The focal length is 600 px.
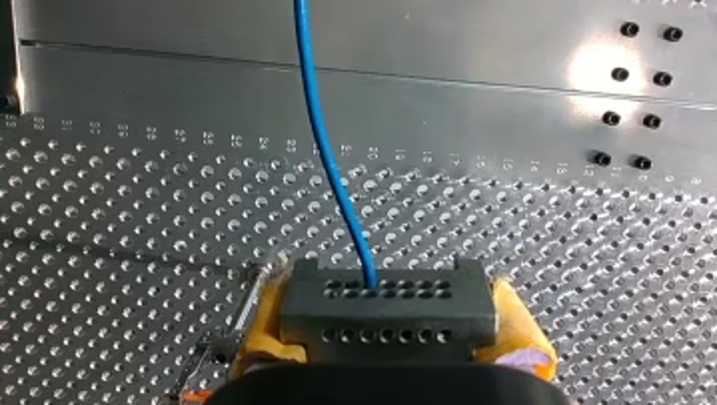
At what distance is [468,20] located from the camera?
0.41 meters

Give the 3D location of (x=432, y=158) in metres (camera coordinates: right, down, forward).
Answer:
(0.054, -0.032, 0.440)

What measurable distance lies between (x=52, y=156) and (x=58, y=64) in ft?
0.22

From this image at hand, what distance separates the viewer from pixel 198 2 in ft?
1.36

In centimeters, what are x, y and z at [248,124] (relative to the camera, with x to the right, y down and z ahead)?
(-7.9, -5.6, 43.7)

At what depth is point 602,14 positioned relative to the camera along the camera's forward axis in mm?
409

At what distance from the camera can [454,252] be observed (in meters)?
0.46

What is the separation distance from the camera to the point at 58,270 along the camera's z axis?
18.59 inches

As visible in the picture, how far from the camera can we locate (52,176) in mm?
451

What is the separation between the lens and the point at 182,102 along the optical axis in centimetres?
43.3

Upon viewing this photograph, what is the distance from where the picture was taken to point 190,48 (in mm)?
422

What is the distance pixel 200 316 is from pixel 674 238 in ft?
1.22

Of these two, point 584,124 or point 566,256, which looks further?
point 566,256

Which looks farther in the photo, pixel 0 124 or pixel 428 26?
pixel 0 124

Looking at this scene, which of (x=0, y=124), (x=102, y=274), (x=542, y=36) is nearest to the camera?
(x=542, y=36)

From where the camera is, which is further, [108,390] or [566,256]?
[108,390]

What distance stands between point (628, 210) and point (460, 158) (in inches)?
5.28

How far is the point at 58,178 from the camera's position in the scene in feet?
1.48

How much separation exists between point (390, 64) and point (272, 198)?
0.429ft

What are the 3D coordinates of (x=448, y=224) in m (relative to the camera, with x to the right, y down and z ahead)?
(0.068, 0.017, 0.454)

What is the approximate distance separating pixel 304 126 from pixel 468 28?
0.13 metres

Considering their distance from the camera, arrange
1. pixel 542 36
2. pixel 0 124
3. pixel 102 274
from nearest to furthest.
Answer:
pixel 542 36, pixel 0 124, pixel 102 274

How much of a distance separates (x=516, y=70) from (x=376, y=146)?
0.366 feet
